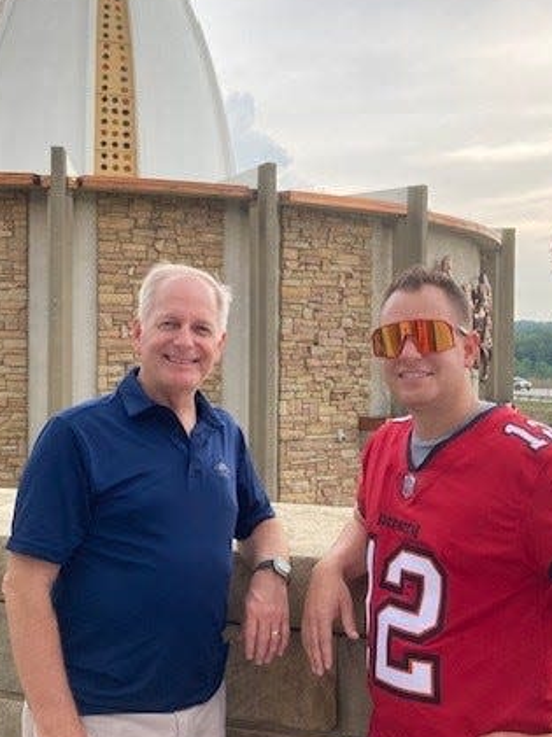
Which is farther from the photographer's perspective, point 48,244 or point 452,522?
point 48,244

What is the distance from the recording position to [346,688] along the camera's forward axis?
201 cm

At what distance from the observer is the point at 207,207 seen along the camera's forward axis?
1338cm

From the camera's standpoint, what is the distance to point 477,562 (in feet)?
4.51

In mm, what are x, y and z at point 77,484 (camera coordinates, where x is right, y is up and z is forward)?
(-398, -233, 1573)

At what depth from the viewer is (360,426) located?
14.1 m

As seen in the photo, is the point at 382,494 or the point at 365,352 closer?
the point at 382,494

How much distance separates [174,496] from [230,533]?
0.64 feet

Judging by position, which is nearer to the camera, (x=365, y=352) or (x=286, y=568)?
(x=286, y=568)

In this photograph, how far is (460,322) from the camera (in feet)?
5.14

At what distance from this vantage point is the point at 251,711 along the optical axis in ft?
6.84

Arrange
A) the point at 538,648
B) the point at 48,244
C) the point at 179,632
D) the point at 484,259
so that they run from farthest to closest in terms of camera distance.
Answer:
1. the point at 484,259
2. the point at 48,244
3. the point at 179,632
4. the point at 538,648

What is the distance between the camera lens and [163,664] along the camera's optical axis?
1.68 meters

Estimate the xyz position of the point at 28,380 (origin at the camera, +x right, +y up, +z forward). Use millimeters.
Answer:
(-4101, -202, 12960)

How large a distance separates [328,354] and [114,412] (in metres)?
12.3

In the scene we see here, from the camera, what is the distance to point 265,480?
13.1 m

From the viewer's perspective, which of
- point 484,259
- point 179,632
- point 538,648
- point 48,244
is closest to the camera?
point 538,648

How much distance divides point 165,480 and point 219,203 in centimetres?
1222

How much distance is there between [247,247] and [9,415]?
4.90 metres

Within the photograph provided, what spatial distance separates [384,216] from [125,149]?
7722mm

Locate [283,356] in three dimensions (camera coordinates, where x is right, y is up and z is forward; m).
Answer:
(0.12, 0.21, 13.51)

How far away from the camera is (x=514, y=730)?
54.4 inches

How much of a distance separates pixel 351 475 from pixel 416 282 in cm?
1270
